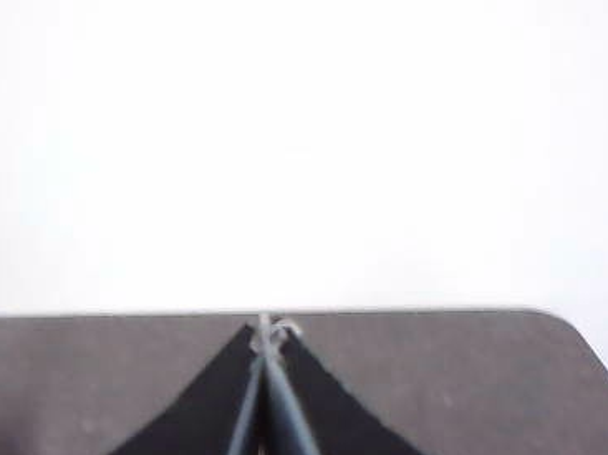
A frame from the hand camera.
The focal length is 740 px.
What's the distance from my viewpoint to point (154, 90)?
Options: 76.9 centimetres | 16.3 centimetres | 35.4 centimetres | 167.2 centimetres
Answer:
76.9 centimetres
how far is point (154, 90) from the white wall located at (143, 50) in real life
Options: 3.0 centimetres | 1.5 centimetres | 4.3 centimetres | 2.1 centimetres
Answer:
4.3 centimetres
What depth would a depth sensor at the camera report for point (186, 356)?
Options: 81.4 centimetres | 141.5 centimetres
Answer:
81.4 centimetres
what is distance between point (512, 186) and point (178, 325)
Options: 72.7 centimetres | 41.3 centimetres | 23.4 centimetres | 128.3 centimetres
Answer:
41.3 centimetres
